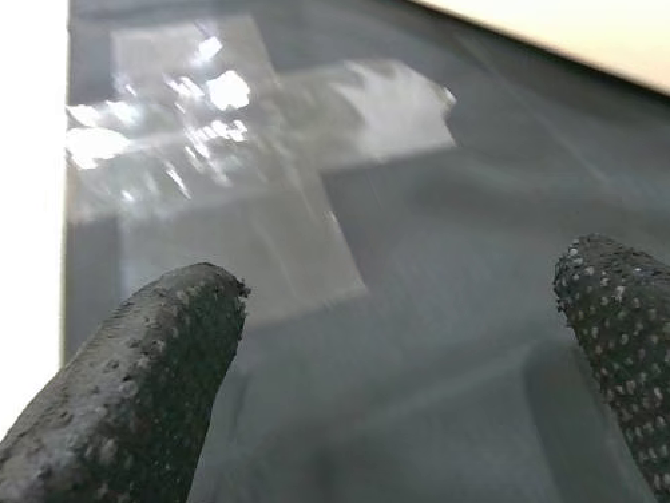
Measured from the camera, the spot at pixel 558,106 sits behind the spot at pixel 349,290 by 5.4 centimeters.
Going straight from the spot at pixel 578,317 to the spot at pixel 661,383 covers 2.3 centimeters.
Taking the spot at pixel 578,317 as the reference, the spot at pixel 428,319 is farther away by 5.0 centimeters.
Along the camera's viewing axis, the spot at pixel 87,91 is 20.3 centimeters out.
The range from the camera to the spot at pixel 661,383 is 6.8 centimeters.
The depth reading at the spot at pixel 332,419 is 12.3 centimeters.
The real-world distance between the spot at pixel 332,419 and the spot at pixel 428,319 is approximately 3.6 centimeters.
